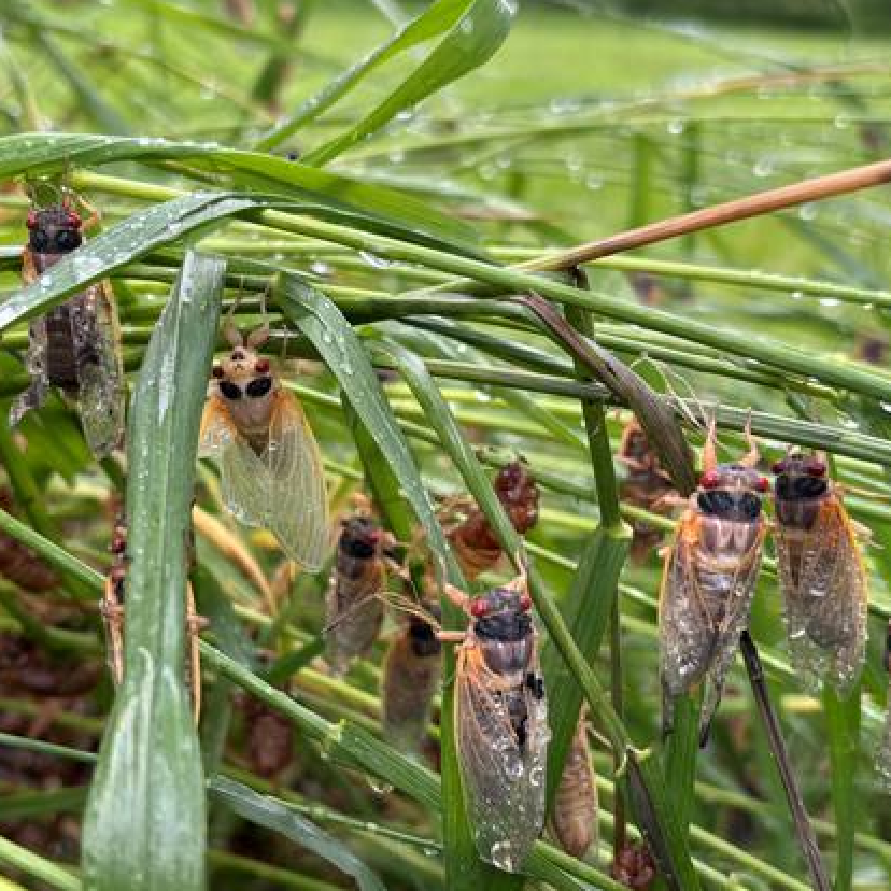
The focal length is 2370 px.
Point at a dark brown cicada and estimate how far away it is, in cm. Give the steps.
Pixel: (500, 724)
Opposite edges: (496, 590), (506, 870)
Size in the image = √((506 − 496)² + (870 − 590)²) = 280 px
Actual size ≈ 3.5 cm
Distance from the camera = focal length × actual size / size in the image = 2370 × 3.5 / 280 = 29.6 cm
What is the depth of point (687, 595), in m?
0.309
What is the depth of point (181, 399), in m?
0.271
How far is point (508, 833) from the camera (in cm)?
29.1
